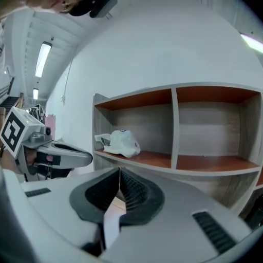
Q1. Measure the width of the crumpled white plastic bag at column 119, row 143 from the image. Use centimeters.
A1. approximately 8.0 centimeters

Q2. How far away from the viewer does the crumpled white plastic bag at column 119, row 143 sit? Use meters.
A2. approximately 0.253 meters

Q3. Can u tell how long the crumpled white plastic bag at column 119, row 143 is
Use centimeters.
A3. approximately 13.5 centimeters

